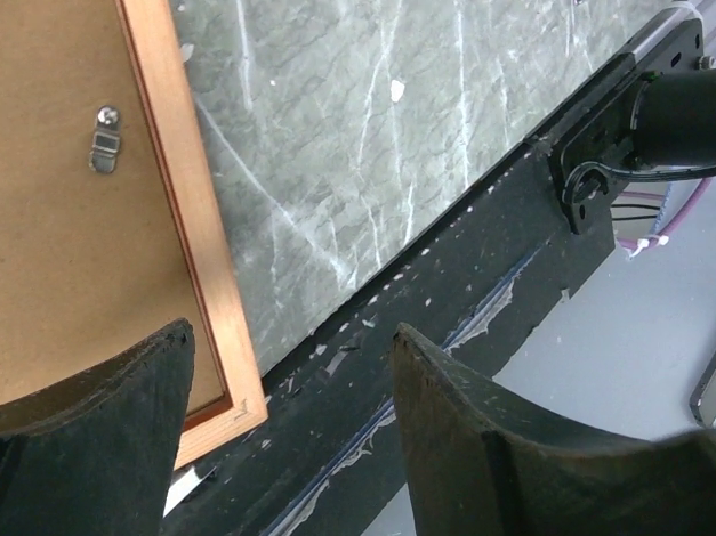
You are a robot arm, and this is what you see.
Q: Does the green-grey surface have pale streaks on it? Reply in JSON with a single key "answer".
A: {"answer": "yes"}
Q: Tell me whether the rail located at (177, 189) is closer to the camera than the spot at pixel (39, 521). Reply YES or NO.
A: NO
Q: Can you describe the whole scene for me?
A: A brown panel with a light wooden frame, perhaps the back of a picture frame, lies on a worn, green-grey marbled surface with a scuffed black edge. A black bracket with a cylindrical part and cables is attached near the upper right, with a pale grey area beyond the edge. Two dark gripper fingers reach in from the bottom of the view.
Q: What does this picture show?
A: It shows a gripper's view of a wood-framed brown panel lying on a marbled green-grey surface, beside a worn black edge with a black bracket attached.
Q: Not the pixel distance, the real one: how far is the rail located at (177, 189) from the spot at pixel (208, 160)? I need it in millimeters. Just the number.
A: 29
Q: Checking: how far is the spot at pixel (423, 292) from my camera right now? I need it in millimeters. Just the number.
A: 282
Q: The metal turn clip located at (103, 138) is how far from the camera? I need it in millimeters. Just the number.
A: 157
